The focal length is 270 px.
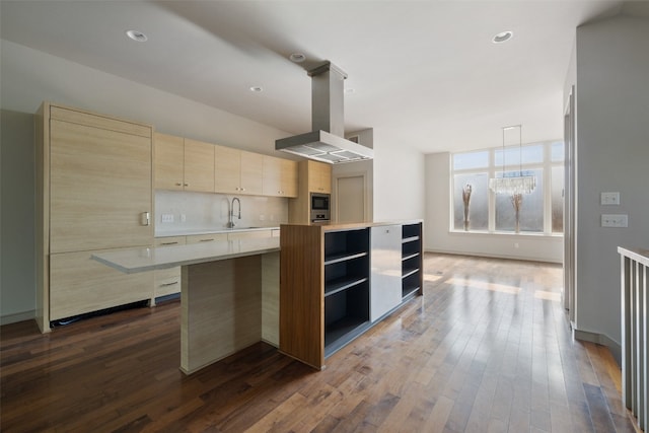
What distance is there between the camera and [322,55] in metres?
2.95

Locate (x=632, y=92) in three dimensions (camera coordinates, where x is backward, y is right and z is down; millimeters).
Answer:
(-2350, 2688, -1080)

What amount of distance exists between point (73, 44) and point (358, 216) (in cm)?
487

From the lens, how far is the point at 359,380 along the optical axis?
1923 millimetres

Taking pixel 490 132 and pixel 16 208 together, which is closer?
pixel 16 208

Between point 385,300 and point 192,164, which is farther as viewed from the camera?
point 192,164

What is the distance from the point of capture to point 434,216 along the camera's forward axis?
26.1 ft

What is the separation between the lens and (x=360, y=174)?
5785 mm

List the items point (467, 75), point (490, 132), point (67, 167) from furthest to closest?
point (490, 132) → point (467, 75) → point (67, 167)

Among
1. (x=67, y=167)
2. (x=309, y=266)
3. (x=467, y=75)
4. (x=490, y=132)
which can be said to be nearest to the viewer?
(x=309, y=266)

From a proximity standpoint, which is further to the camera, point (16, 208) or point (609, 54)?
point (16, 208)

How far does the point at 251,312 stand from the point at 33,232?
8.75 ft

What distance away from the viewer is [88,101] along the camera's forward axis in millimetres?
3236

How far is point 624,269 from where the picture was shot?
1.65 meters

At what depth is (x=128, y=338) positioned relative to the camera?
254 centimetres

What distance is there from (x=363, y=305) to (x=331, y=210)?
348 centimetres

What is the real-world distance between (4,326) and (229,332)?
2553 mm

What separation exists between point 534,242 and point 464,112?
13.2ft

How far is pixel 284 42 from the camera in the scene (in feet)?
8.92

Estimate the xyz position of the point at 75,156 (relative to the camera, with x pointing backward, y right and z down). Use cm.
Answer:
(-275, -255, -61)

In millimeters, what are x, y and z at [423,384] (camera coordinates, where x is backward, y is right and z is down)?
(-1870, 687, 1170)

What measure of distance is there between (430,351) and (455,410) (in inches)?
28.0

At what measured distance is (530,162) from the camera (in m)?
6.61
